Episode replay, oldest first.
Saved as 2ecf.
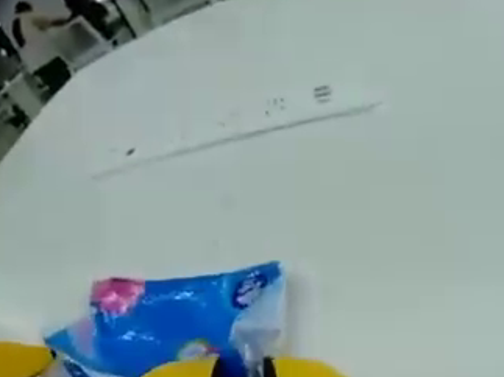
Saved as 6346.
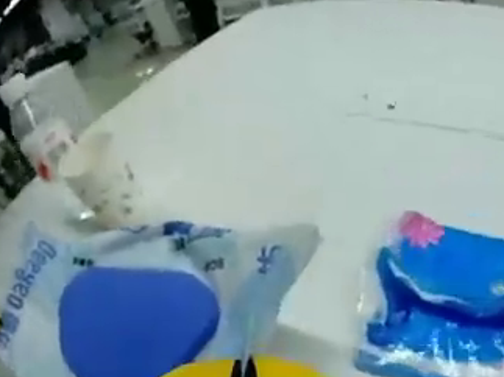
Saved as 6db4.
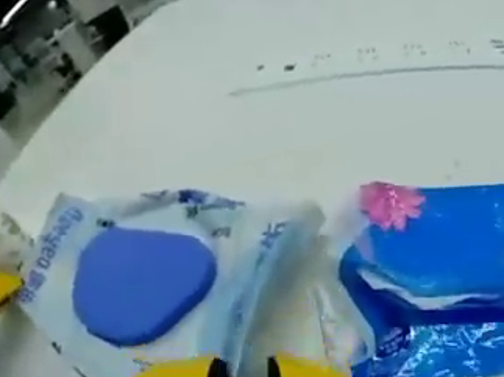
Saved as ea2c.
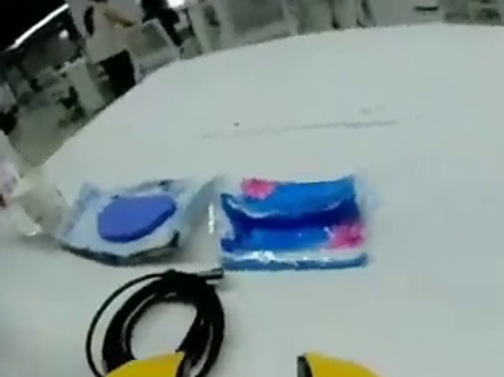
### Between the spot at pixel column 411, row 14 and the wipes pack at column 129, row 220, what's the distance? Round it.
316 centimetres.

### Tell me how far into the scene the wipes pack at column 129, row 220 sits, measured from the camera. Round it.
35 centimetres.

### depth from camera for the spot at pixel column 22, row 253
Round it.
39 centimetres.

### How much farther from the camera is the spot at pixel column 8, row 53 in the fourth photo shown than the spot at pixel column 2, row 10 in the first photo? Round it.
66 centimetres.

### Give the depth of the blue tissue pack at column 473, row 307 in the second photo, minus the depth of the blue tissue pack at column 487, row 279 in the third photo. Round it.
5 centimetres.

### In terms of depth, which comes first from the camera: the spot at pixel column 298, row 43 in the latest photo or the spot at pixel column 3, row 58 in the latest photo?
The spot at pixel column 298, row 43 in the latest photo.

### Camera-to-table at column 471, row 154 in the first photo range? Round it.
17 centimetres.

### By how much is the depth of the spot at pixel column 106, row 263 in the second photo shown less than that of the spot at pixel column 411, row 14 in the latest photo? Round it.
231 centimetres.

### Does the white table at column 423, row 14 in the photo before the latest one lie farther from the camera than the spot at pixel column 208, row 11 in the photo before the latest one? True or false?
False.

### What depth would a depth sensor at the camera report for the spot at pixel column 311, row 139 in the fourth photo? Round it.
42 centimetres.

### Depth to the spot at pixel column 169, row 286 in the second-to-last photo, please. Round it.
16 centimetres.

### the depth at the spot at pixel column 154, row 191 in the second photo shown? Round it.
35 centimetres.

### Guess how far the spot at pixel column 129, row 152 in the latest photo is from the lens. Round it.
56 centimetres.

